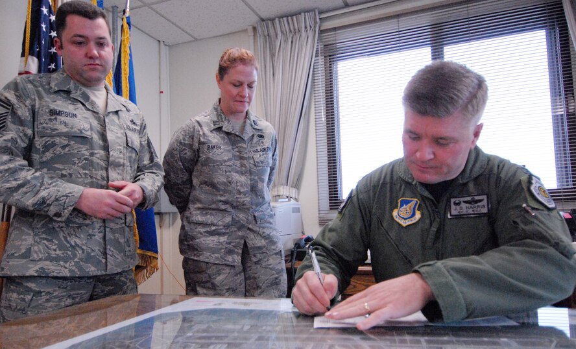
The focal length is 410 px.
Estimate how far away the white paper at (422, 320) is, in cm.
77.1
